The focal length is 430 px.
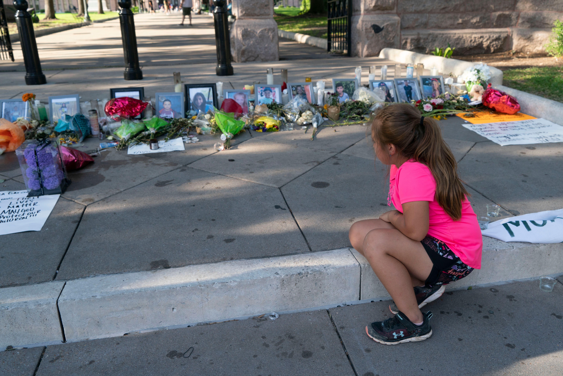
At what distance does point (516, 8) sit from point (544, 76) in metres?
3.97

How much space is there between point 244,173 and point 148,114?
2.14 m

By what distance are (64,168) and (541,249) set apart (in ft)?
12.3

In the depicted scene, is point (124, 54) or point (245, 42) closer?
point (124, 54)

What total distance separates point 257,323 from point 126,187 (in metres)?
1.98

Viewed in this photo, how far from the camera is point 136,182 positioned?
3844 mm

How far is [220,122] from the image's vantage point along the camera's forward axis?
16.3 ft

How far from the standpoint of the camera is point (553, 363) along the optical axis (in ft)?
6.59

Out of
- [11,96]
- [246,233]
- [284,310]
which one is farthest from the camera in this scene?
[11,96]

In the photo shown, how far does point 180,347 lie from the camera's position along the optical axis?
2.18 meters

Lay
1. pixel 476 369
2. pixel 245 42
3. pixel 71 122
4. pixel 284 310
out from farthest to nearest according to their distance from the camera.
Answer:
pixel 245 42 → pixel 71 122 → pixel 284 310 → pixel 476 369

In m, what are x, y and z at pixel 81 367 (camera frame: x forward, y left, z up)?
(2.06, 0.97, -0.87)

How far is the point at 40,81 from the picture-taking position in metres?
7.30

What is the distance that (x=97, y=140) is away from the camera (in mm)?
5004

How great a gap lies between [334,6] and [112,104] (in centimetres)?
803

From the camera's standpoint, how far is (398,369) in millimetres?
2002

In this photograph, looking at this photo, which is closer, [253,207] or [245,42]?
[253,207]

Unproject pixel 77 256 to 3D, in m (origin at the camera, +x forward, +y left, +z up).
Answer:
(2.69, 1.29, -0.43)

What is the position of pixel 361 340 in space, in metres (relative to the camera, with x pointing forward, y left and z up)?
(2.20, -0.41, -0.79)

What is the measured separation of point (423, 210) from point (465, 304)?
2.61ft

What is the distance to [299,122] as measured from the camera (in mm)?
5426

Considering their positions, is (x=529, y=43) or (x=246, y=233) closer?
(x=246, y=233)

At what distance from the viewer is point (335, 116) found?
18.2 feet
